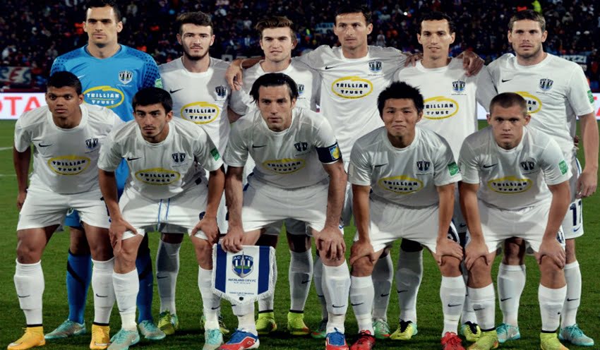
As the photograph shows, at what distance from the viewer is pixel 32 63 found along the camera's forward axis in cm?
2402

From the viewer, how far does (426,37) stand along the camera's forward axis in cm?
573

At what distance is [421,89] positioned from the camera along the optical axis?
227 inches

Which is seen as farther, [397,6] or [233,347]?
[397,6]

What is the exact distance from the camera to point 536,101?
18.0 ft

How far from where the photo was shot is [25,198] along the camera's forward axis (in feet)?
17.7

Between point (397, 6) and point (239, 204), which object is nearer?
point (239, 204)

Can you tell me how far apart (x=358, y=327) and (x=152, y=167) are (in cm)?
158

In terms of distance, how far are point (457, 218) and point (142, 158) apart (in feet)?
6.85

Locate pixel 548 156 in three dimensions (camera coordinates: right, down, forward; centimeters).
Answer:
(142, -11, 491)

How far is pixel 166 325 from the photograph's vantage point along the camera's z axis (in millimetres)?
5645

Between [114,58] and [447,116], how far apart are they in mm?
2311

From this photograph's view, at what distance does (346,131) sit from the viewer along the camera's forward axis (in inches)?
235

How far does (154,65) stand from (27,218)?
4.55 feet

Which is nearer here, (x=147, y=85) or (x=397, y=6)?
(x=147, y=85)

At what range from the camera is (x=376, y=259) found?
17.0ft

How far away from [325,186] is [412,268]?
81 centimetres

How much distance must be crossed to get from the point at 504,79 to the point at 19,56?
2159 cm

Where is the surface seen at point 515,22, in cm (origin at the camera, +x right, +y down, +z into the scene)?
(139, -98, 552)

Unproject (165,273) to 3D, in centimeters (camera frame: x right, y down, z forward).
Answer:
(-90, 66, 574)

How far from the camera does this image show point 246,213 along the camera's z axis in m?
5.34
